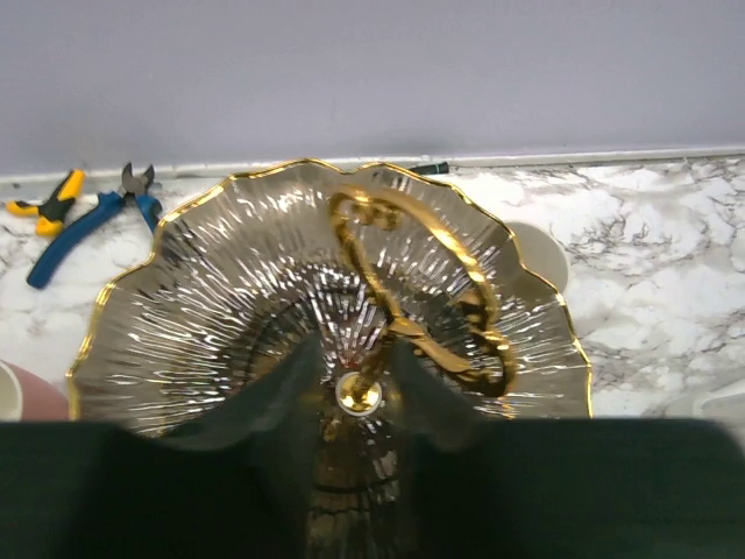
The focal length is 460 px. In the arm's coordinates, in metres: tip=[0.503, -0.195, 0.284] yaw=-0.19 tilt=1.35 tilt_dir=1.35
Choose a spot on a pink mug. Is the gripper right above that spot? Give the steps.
Pink mug: at (29, 398)
Where the gripper would land: (348, 368)
Gap right in the image ~ -0.191 m
Gap up in the image ~ 0.014 m (measured in the arm's xy plane; from this camera angle, the point appears below the landing spot)
Image right, in the arm's axes = (cos(yaw), sin(yaw)) = (cos(-0.19), sin(-0.19)) = (0.982, -0.189)
Image up, in the arm's axes = (-sin(yaw), cos(yaw)) = (0.189, 0.982)
Move = gap right * image right + gap up * image up = -0.191 * (0.982, -0.189) + 0.014 * (0.189, 0.982) = (-0.185, 0.050) m
Target = tip + move = (0.503, -0.195) + (-0.185, 0.050) = (0.318, -0.145) m
Length of the move = sqrt((-0.185)**2 + 0.050**2) = 0.192 m
Lined up (within 0.02 m)? 0.192 >= 0.02, so no
